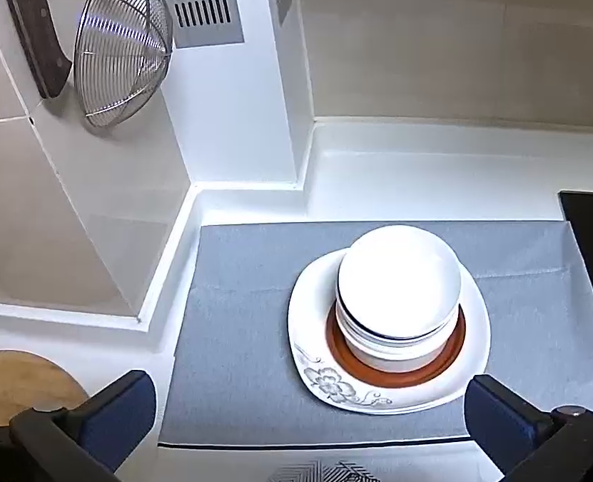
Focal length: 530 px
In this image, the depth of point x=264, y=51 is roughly 0.572 m.
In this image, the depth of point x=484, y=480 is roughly 0.465 m.
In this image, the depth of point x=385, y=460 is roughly 0.495 m.
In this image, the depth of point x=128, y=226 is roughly 0.564 m.
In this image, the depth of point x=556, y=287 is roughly 0.603 m.
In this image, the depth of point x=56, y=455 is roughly 0.079 m.
